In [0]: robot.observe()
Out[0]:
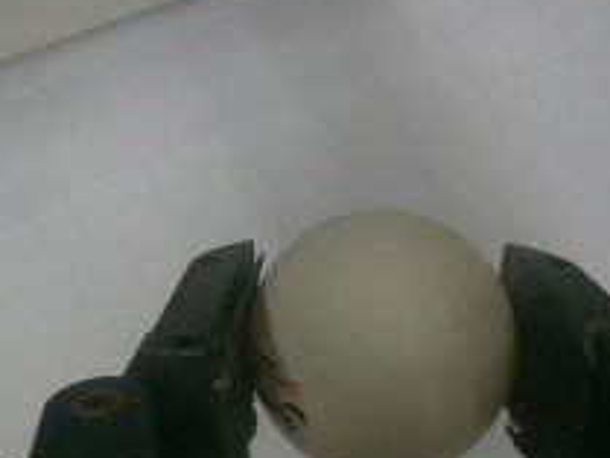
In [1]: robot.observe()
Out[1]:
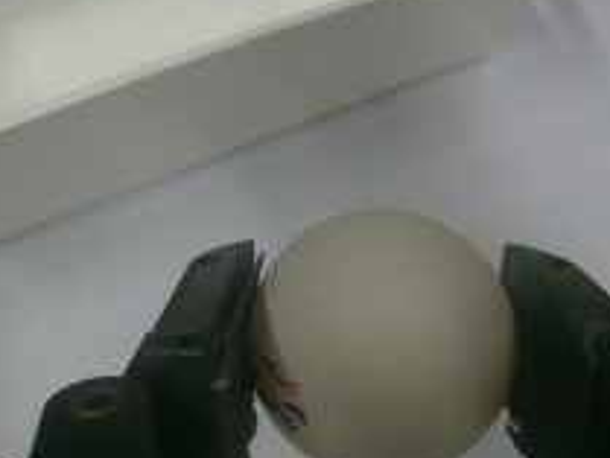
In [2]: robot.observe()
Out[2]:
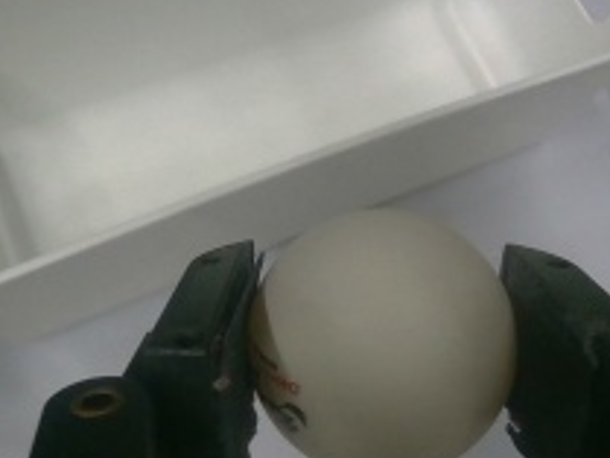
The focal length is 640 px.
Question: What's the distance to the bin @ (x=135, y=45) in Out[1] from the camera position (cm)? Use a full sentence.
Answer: Looking through the camera, the bin @ (x=135, y=45) in Out[1] is about 28.6 centimetres away.

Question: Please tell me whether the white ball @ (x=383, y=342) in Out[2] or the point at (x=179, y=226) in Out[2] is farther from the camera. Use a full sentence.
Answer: Of the white ball @ (x=383, y=342) in Out[2] and the point at (x=179, y=226) in Out[2], the one farther from the camera is the point at (x=179, y=226) in Out[2].

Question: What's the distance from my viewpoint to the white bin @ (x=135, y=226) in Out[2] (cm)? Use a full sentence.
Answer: The white bin @ (x=135, y=226) in Out[2] appears at a camera distance of 17.5 centimetres.

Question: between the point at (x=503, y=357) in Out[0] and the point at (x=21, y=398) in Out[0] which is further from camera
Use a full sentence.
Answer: From the camera's viewpoint, the farther of the point at (x=503, y=357) in Out[0] and the point at (x=21, y=398) in Out[0] is the point at (x=21, y=398) in Out[0].

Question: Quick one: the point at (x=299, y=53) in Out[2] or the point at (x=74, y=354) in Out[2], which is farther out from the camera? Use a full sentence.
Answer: Between the point at (x=74, y=354) in Out[2] and the point at (x=299, y=53) in Out[2], the greater distance from the camera belongs to the point at (x=299, y=53) in Out[2].

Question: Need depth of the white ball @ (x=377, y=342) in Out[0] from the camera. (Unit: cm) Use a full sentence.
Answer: The estimated depth of the white ball @ (x=377, y=342) in Out[0] from the camera is 8.3 centimetres.

